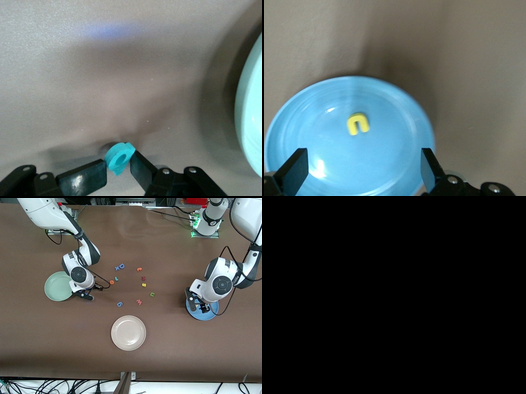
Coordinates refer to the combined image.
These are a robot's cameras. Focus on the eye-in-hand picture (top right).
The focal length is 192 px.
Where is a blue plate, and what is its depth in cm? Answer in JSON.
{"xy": [291, 122], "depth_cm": 22.2}
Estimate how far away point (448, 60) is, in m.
0.24
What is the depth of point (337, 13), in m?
0.21
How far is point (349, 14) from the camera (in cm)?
21.2
